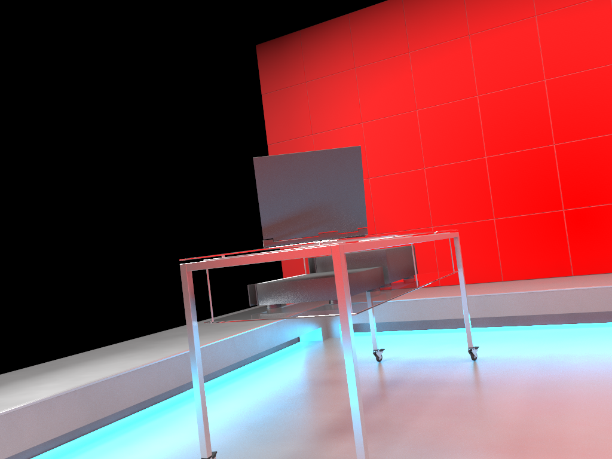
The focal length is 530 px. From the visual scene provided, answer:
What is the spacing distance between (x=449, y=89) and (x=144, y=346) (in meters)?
3.09

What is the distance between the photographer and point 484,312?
11.5 ft

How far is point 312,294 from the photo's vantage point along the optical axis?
180cm

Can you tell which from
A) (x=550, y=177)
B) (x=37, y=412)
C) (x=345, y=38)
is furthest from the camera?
(x=345, y=38)

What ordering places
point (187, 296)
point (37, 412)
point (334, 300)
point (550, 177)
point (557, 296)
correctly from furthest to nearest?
point (550, 177) → point (557, 296) → point (37, 412) → point (334, 300) → point (187, 296)

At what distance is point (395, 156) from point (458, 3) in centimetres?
132

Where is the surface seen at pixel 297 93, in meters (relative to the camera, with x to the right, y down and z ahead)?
(-0.08, -1.29, 5.01)

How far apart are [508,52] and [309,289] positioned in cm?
324

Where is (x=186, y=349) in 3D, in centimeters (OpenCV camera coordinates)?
(-61, 61, 269)

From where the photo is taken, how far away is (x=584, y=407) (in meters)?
1.89

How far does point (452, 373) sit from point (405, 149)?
242cm

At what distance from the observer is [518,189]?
413 cm

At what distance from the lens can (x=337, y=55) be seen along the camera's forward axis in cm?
482

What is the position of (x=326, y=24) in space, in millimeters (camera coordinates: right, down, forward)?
(189, -1884, 4863)

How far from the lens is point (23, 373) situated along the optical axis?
254 cm

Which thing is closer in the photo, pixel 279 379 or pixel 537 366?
pixel 537 366

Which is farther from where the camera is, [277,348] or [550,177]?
[550,177]

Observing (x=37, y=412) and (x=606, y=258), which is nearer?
(x=37, y=412)

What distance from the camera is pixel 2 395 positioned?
207 cm

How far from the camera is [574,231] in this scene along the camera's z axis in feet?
13.0

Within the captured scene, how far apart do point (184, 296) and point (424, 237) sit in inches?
40.0

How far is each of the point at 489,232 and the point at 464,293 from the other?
1646mm

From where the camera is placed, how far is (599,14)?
386cm
